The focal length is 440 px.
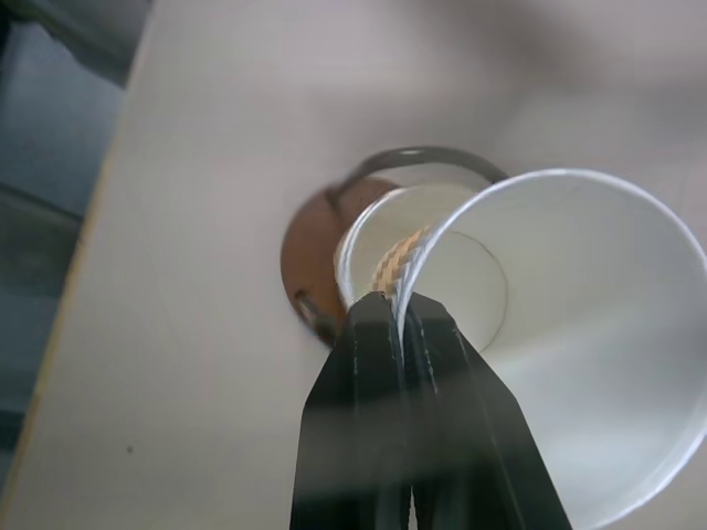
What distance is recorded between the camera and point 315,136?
0.930ft

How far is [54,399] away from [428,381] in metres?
0.272

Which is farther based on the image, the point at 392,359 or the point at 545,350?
the point at 545,350

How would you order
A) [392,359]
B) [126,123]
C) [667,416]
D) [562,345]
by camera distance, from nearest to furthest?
[392,359]
[667,416]
[562,345]
[126,123]

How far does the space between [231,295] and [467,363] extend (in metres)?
0.224

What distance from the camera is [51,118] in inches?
34.03

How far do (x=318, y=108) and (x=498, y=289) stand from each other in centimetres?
18.3

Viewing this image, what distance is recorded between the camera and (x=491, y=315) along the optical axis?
0.540ft

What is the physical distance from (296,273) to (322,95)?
0.117m

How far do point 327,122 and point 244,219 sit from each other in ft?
0.273

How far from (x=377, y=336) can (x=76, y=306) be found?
249 mm

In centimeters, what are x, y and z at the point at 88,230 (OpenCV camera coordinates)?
(-15.4, -2.2, 25.9)

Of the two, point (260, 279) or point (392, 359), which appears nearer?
point (392, 359)

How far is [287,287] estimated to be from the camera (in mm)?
275

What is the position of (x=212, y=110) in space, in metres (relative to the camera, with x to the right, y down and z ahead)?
(-0.085, -0.098, 0.273)

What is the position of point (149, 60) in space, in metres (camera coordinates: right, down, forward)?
(-0.121, -0.127, 0.266)

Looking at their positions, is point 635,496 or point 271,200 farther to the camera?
point 271,200

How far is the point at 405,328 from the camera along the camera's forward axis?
0.077m

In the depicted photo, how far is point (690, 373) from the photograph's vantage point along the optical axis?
0.289 ft

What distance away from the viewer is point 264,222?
0.276 meters

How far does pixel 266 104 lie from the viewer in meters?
0.279

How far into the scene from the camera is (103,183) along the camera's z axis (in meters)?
0.261

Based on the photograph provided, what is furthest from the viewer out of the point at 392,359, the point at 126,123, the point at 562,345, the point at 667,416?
the point at 126,123
